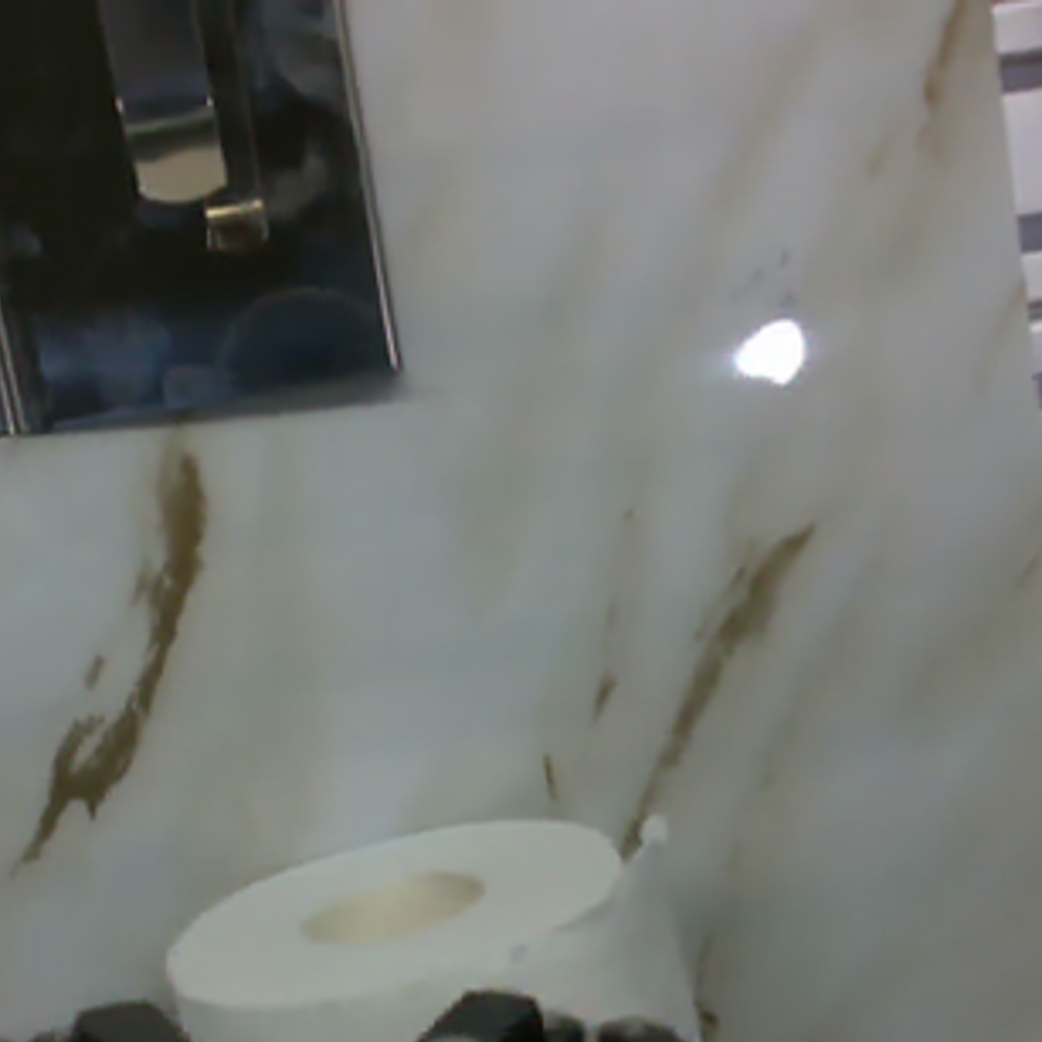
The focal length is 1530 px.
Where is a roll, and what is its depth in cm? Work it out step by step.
Pixel: (320, 965)
Opposite edges: (172, 979), (671, 922)
Size in the image = √((671 - 172)² + (979 - 922)²) = 502 px
Real size ≈ 10.9 cm
Depth = focal length · real size / size in the image = 1530 · 10.9 / 502 = 33.2 cm
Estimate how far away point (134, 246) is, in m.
0.368
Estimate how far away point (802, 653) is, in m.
0.393
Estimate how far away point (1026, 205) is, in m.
0.388
